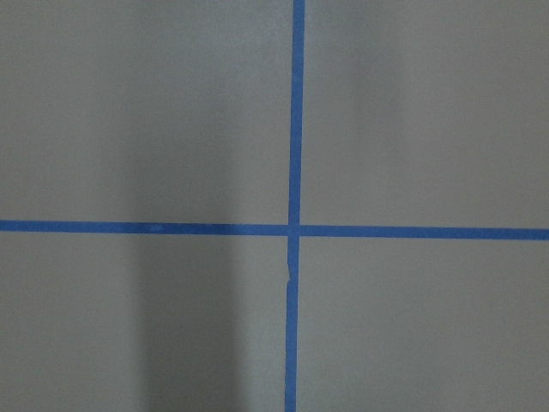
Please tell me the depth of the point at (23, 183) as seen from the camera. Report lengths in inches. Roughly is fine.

14

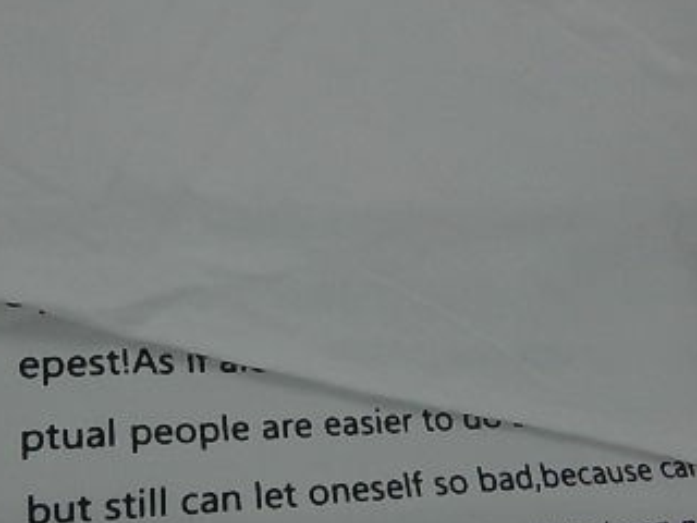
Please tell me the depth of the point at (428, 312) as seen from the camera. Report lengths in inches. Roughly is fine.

14

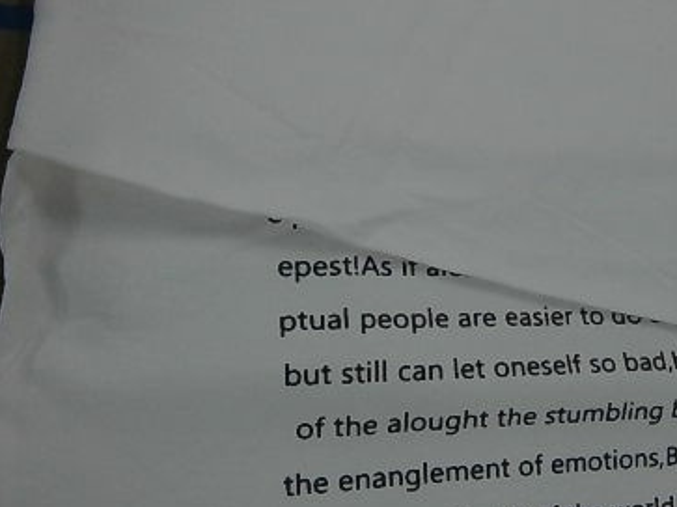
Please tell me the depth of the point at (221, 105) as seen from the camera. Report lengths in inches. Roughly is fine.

14

